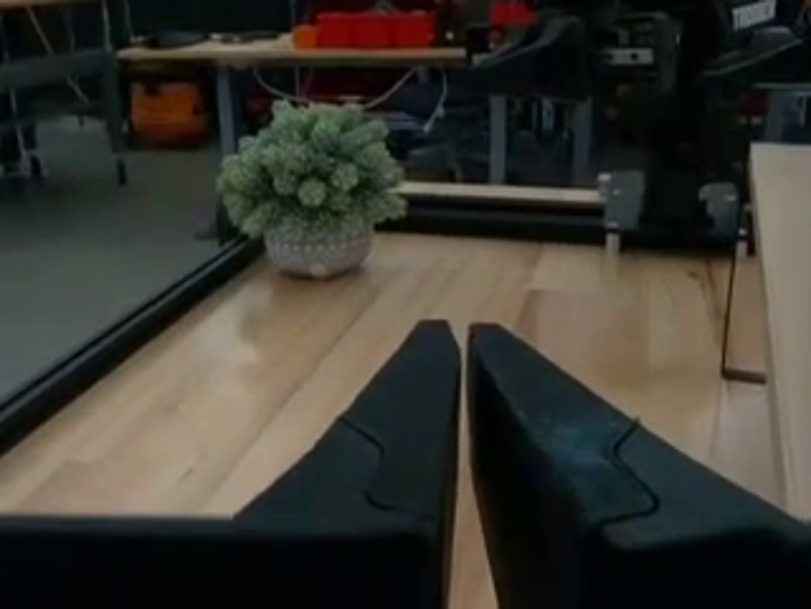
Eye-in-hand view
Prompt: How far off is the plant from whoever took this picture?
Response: 641 millimeters

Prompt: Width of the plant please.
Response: 144 millimeters

